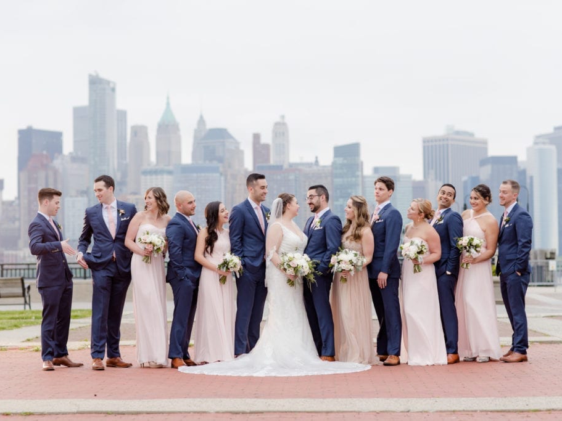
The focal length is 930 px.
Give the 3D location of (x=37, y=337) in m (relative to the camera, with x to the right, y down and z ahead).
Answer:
(-4.08, 2.13, 15.63)

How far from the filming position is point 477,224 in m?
11.9

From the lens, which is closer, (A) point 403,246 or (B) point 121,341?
(A) point 403,246

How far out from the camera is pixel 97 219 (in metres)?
11.2

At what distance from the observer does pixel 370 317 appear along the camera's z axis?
11472mm

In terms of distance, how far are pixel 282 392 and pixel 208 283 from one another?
2676 millimetres

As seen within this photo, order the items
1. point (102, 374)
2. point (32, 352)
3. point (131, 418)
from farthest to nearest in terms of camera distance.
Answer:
point (32, 352) > point (102, 374) > point (131, 418)

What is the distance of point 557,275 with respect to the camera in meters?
35.7

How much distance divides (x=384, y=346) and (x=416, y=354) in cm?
47

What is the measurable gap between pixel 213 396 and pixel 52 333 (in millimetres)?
3095

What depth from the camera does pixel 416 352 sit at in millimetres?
11423

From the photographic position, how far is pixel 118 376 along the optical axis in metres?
10.4

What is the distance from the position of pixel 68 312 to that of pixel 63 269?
550mm

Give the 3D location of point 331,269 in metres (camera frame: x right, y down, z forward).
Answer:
(0.61, 0.71, 11.29)

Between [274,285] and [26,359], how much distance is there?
3.56 metres

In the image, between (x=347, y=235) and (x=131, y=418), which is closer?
(x=131, y=418)

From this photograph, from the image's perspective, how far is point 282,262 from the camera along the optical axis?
1116cm

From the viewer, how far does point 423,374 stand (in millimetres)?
10407

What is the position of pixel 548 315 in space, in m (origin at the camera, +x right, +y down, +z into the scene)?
(5.76, 2.26, 20.02)

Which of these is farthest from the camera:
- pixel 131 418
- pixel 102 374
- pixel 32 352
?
pixel 32 352

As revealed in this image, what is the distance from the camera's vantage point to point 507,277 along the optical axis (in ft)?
38.2

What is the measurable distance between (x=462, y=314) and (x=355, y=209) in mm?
1987

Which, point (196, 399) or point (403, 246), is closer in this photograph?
point (196, 399)
